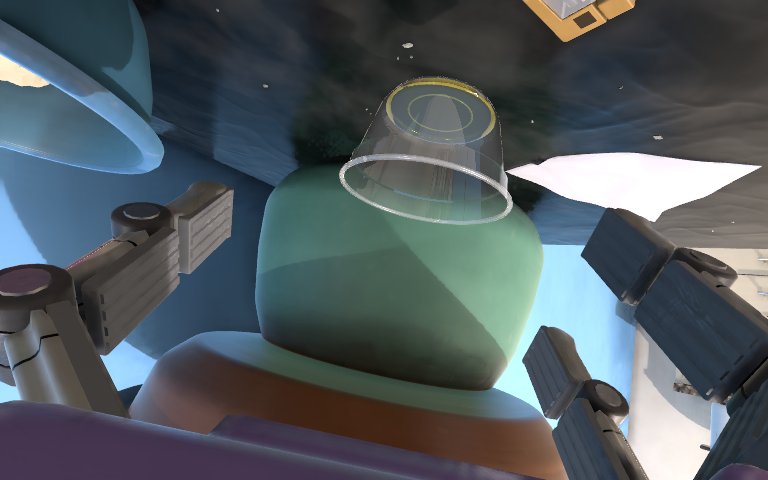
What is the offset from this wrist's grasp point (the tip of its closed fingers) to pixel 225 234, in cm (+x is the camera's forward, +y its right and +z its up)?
(-0.7, -6.4, 0.7)

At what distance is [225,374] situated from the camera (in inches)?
8.90

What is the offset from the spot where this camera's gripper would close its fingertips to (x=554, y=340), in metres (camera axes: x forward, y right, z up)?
(0.002, 0.060, -0.035)

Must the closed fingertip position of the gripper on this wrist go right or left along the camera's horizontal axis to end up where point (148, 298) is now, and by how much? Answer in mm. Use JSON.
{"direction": "left", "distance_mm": 67}

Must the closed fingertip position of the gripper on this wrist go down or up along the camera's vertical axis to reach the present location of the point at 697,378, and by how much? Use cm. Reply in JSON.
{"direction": "down", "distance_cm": 2.7}

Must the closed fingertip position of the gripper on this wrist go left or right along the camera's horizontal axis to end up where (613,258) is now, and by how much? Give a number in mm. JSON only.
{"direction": "right", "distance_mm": 67}

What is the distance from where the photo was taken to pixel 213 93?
0.30m

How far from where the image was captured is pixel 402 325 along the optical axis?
0.29 m

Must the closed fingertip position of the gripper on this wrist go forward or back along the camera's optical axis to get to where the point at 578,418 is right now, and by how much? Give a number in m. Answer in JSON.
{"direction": "back", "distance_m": 0.025}

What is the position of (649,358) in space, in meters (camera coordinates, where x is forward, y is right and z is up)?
(2.011, 1.392, -0.621)

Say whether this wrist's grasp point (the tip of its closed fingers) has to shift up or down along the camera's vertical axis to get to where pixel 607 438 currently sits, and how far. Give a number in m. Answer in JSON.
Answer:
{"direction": "down", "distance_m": 0.054}

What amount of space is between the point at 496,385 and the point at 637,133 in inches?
33.96

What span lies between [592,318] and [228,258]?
4.935 feet

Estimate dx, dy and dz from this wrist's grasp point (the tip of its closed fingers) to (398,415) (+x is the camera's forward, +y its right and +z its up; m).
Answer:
(0.060, 0.002, -0.090)

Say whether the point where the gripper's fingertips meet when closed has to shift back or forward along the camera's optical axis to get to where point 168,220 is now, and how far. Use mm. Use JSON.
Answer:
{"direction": "back", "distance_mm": 39}

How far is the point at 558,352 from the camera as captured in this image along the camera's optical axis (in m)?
0.14

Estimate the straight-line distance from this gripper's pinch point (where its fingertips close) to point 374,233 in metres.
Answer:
0.15

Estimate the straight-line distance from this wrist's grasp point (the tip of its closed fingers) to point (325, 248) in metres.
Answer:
0.17

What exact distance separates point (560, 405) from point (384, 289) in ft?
0.56

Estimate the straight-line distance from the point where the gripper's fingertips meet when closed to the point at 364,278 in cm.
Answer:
15.2
